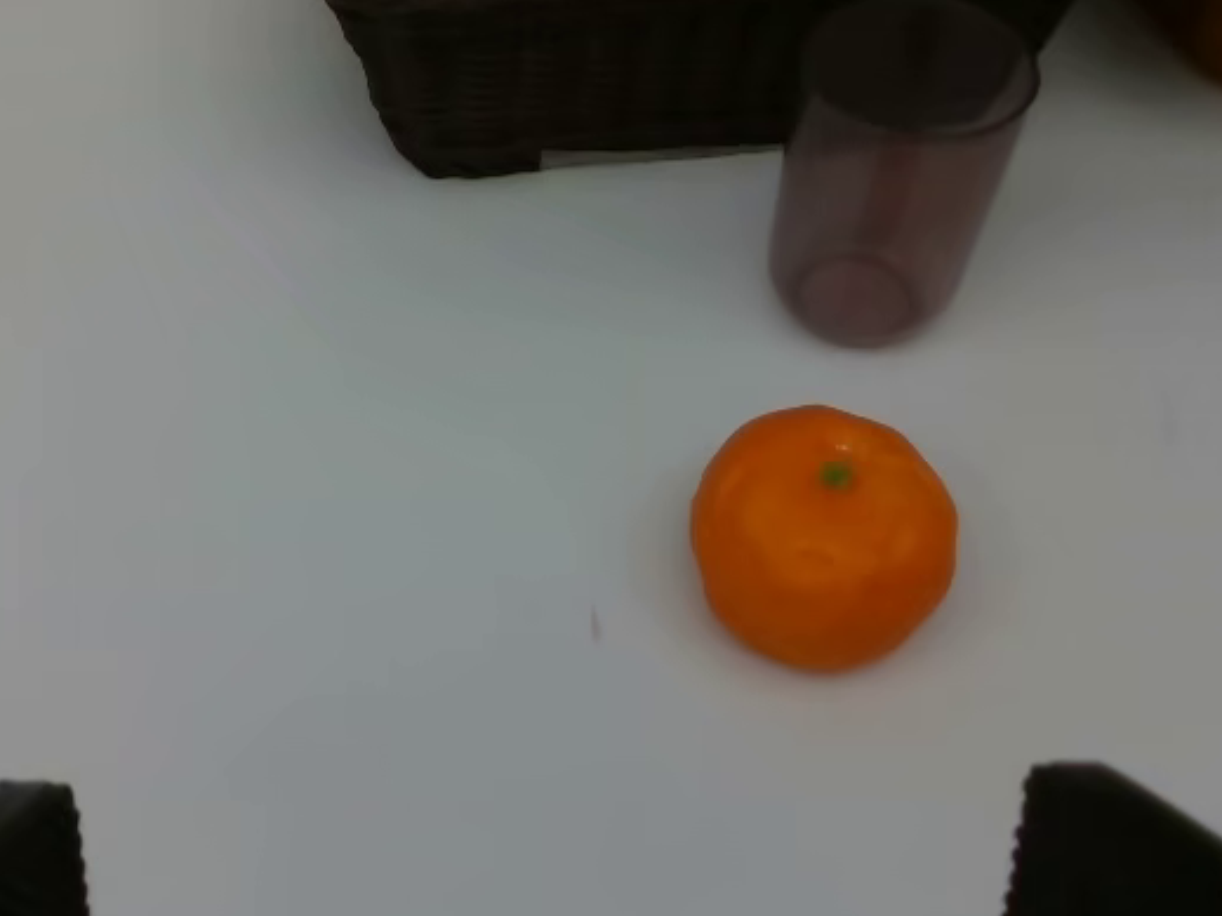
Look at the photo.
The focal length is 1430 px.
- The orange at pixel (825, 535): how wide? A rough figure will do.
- Best guess: 7 cm.
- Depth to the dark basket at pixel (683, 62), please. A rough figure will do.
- I'd say 51 cm.
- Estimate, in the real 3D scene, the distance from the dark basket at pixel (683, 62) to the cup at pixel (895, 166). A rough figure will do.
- Around 11 cm, point to point.
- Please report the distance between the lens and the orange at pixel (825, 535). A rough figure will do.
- I'd estimate 39 cm.
